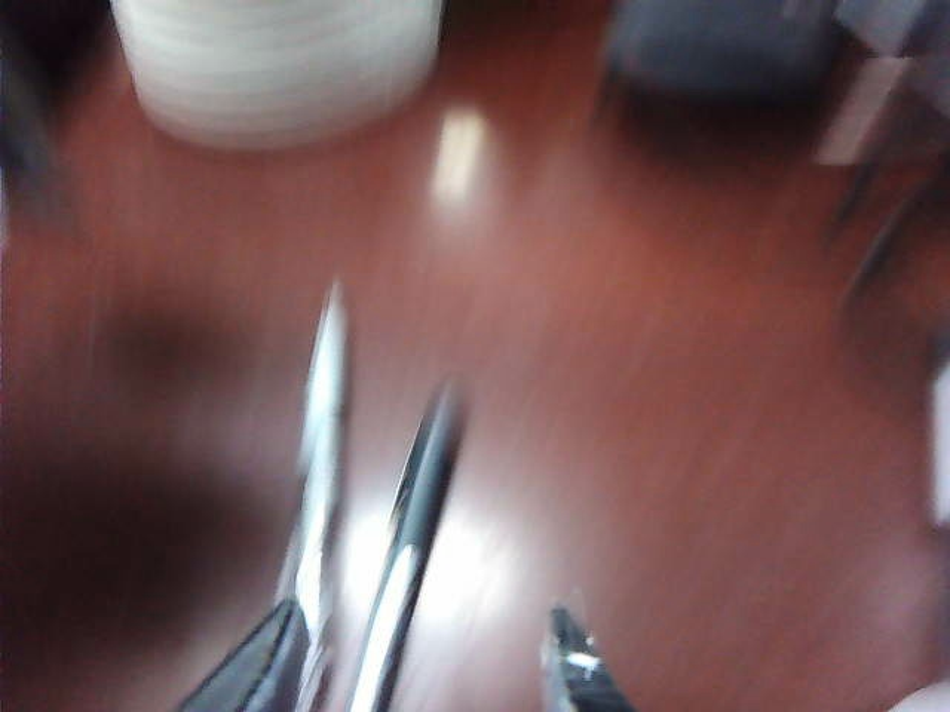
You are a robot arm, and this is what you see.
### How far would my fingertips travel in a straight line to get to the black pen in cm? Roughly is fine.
13

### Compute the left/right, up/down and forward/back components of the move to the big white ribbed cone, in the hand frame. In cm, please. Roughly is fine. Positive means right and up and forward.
[-9, +3, +27]

